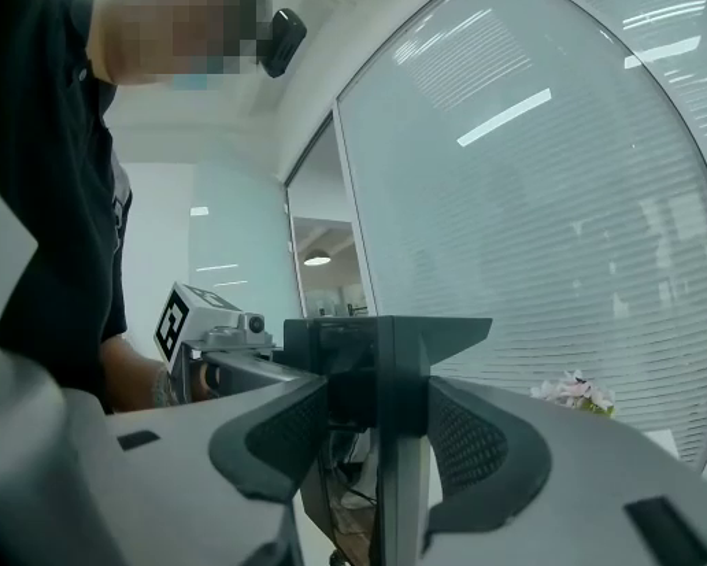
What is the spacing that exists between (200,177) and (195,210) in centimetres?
30.6

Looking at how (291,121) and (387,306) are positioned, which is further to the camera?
(291,121)

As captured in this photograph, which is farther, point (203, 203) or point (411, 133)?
point (203, 203)

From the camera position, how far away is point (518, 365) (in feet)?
1.42

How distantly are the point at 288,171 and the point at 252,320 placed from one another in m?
1.70

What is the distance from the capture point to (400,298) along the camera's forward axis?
0.74 meters

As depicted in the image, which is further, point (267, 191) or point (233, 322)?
point (267, 191)

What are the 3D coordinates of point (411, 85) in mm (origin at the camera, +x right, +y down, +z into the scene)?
(203, -751, 578)

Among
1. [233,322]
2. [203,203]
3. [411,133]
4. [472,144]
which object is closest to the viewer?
[233,322]

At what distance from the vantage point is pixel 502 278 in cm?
45.9

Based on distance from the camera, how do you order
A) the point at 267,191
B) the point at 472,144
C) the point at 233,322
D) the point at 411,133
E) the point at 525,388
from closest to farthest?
1. the point at 233,322
2. the point at 525,388
3. the point at 472,144
4. the point at 411,133
5. the point at 267,191

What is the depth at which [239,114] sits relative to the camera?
1.61m

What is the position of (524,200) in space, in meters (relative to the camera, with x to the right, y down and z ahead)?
(0.413, -0.200, 0.386)

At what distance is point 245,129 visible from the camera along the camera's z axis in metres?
1.63

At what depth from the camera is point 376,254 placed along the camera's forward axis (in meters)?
0.83

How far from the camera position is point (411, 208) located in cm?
66.7

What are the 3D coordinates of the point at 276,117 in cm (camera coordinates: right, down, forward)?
(-87.4, -175.5, 180.8)

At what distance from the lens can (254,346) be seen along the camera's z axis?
19.3 centimetres

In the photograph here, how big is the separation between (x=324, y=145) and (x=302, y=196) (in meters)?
0.44

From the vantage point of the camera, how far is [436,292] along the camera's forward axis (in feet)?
2.05

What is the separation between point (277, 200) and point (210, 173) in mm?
614

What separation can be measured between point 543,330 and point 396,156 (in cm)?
73.7

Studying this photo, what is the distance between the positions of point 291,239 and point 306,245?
0.13 metres
